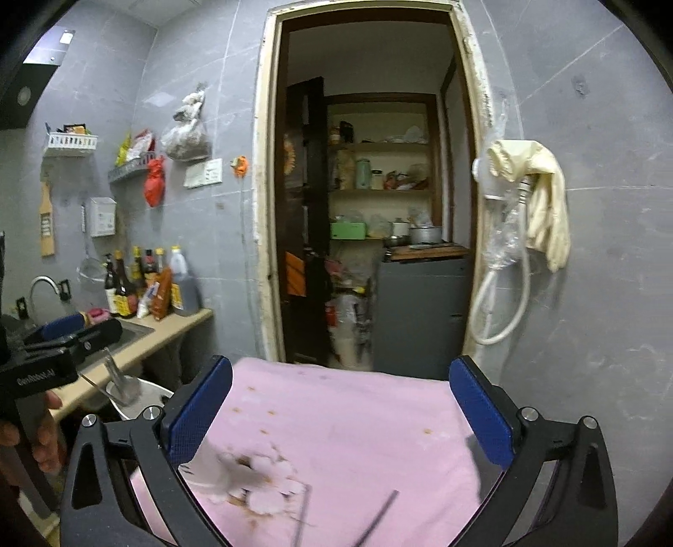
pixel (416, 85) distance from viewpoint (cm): 150.8
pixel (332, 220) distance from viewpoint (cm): 198.1
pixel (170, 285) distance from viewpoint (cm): 78.3
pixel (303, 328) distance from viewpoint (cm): 172.7
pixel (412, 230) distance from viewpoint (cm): 137.0
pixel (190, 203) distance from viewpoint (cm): 80.2
